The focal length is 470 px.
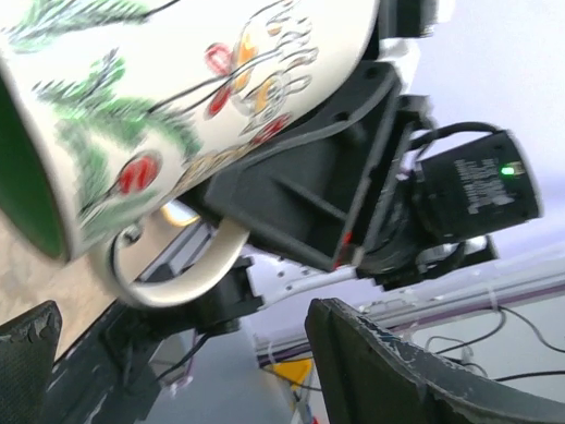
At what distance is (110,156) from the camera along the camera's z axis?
0.086 m

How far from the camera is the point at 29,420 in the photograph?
108 millimetres

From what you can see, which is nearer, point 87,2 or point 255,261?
point 87,2

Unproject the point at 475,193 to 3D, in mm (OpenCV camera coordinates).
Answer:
(107, -10, 280)

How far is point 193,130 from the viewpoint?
0.104m

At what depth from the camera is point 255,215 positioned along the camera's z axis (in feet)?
0.590

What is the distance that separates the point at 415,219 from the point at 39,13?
268mm

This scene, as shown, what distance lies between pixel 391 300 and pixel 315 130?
703mm

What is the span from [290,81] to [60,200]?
0.226ft

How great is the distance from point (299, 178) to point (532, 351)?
0.785 metres

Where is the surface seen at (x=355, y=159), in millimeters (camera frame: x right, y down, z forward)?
(32, -23, 220)

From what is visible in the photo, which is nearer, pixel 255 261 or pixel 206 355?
pixel 255 261

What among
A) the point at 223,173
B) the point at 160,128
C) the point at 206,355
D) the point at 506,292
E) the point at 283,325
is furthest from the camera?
the point at 283,325

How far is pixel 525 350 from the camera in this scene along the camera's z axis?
2.730 feet

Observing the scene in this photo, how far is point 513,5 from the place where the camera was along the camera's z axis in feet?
2.371

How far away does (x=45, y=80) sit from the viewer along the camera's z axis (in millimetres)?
71

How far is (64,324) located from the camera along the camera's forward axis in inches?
17.49

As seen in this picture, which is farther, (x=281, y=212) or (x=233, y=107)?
(x=281, y=212)

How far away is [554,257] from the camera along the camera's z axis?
2.802 ft

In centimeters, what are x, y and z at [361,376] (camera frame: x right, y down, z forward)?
(1.7, 3.7, 10.6)

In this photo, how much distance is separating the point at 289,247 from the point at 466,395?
0.121 meters

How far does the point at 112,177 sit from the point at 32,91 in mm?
24

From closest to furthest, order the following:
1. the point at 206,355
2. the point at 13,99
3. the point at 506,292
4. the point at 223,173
the point at 13,99
the point at 223,173
the point at 206,355
the point at 506,292
